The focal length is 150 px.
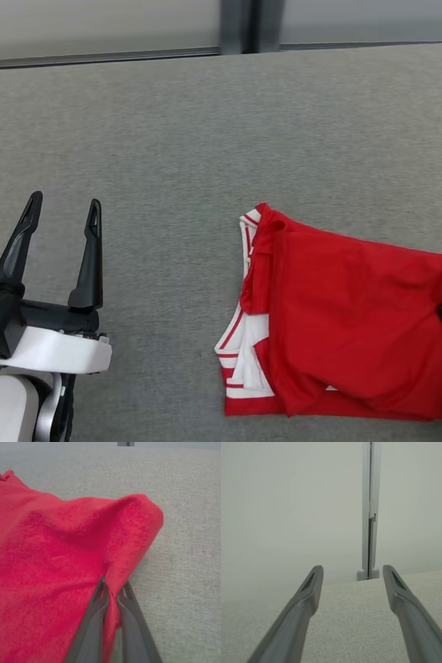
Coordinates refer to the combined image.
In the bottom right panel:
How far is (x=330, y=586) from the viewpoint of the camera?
0.406m

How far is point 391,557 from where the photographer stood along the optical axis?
2.402 ft

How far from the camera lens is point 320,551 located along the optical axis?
2.285ft

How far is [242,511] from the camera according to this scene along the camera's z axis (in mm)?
623

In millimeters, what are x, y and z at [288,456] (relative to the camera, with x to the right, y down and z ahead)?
(-150, -344, 574)

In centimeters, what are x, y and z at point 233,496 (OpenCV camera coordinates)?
(-35.2, -20.4, 60.3)

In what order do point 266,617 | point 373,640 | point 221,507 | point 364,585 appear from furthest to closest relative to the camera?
point 221,507 → point 364,585 → point 266,617 → point 373,640

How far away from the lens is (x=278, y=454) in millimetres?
570

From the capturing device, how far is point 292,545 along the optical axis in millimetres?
678

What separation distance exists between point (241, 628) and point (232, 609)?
0.086m

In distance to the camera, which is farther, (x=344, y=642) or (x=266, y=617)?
(x=266, y=617)

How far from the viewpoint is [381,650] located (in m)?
0.203

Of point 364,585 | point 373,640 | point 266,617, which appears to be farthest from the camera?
point 364,585

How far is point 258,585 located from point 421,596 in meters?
0.677

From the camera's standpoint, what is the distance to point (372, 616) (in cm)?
26.9

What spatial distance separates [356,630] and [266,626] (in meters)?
0.165

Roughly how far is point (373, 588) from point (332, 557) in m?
0.364

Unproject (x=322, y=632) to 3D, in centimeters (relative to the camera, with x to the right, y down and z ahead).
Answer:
(-1.4, 13.5, 25.3)

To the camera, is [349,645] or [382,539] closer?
[349,645]

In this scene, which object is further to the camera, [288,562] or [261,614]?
[288,562]

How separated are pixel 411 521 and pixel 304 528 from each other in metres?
0.490

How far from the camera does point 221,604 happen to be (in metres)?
0.384

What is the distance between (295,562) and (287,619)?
653 millimetres
